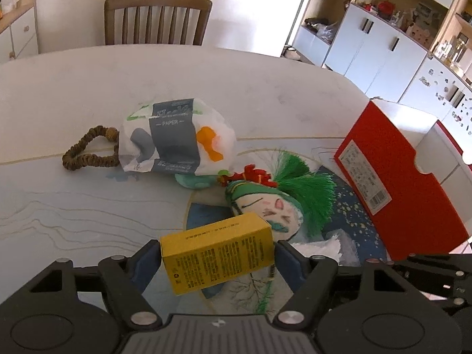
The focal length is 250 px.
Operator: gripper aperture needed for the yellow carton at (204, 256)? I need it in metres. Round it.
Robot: Just about 0.04 metres.
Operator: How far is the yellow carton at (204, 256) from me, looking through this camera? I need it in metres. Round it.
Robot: Roughly 0.14 metres.
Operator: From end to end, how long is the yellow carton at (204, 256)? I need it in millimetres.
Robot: 65 millimetres.
